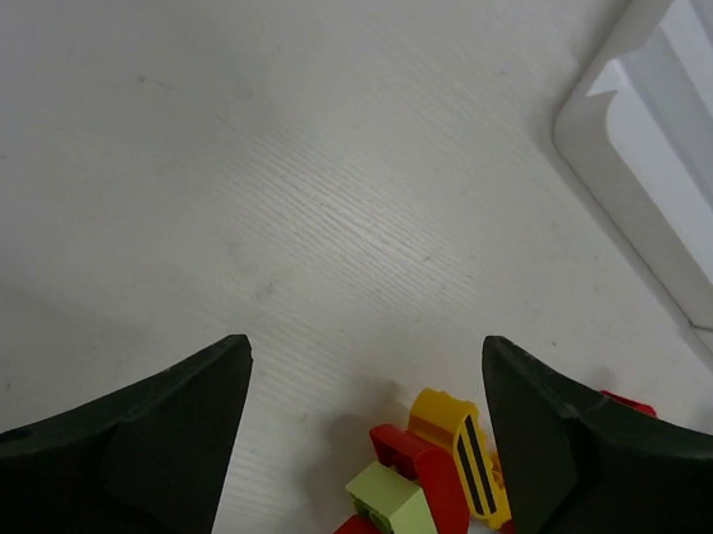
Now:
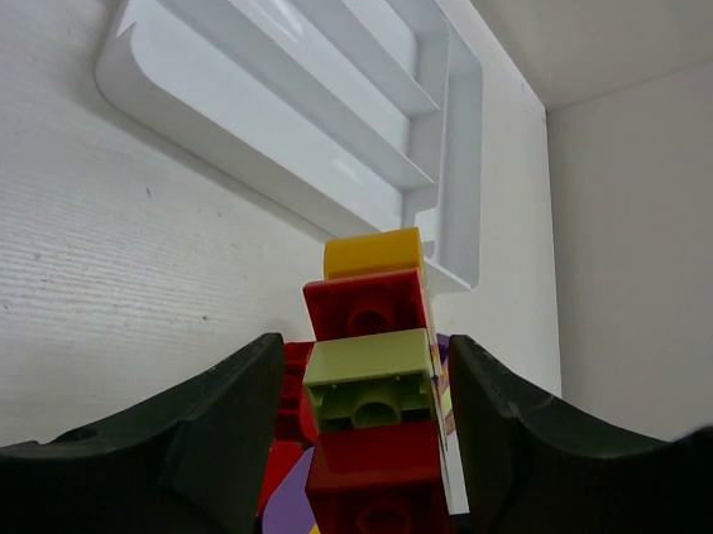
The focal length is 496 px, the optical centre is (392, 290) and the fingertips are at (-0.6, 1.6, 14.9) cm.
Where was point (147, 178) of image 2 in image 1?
[556, 213]
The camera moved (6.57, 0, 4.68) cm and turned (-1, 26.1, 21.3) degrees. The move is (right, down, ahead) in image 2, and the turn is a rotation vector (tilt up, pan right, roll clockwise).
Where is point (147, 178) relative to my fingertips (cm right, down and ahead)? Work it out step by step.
Match in image 1: (556, 213)
Lens distortion: small
Without the rotation = (556, 213) rotated by (1, -26.1, -21.3) degrees = (290, 195)
Disparity in x = 290 - 147 = 143 px
Pixels from centre = 290 - 392 = -102 px
Depth = (focal length * move right - pixels from centre * move ahead) / disparity = (496 * 6.57 - (-102) * 4.68) / 143 = (3258.72 - (-477.36)) / 143 = 3736.08 / 143 = 26.1 cm
Right of the camera: about -13.1 cm
Down from the camera: about -6.0 cm
From the fingertips = (right, down, depth) - fingertips = (-13.1, -6.0, 26.1) - (-0.6, 1.6, 14.9) = (-12.5, -7.6, 11.2) cm
Is that point where the fingertips would close? no
